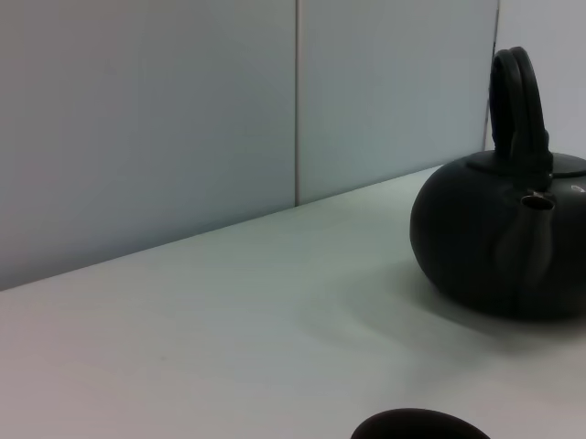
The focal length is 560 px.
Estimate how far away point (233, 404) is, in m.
0.264
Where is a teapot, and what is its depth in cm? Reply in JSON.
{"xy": [497, 235], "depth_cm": 30.5}
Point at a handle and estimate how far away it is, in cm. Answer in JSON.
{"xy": [519, 134], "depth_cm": 31.6}
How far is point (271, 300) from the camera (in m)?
0.369
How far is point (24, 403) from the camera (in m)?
0.268
